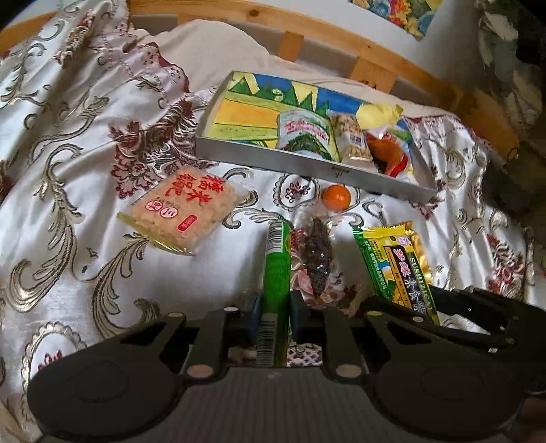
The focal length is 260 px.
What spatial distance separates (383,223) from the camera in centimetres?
27.2

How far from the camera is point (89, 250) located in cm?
17.2

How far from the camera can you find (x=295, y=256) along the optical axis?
0.23 meters

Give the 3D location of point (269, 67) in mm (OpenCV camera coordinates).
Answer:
(-11, -360, 449)

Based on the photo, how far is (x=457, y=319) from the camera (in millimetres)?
226

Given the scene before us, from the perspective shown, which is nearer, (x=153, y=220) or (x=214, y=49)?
(x=153, y=220)

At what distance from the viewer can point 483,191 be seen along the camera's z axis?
1.158 ft

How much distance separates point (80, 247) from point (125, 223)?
50mm

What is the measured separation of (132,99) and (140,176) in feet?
0.46

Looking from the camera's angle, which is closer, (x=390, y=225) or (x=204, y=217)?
(x=204, y=217)

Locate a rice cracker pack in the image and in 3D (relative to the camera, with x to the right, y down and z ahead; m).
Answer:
(184,211), at (-0.079, -0.022, 0.212)

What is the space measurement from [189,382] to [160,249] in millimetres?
159

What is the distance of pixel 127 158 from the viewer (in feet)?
0.78

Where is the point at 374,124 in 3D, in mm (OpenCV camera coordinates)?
(203, -231, 452)

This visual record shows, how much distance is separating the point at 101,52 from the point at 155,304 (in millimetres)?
446

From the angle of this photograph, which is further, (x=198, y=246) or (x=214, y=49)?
(x=214, y=49)

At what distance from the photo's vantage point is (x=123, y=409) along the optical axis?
0.128ft

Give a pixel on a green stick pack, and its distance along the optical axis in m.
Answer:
(277, 266), 0.163 m

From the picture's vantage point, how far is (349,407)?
4.5 centimetres

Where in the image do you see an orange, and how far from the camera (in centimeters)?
[337, 197], 29.2 centimeters

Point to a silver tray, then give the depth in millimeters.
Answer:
(307, 164), 306 millimeters
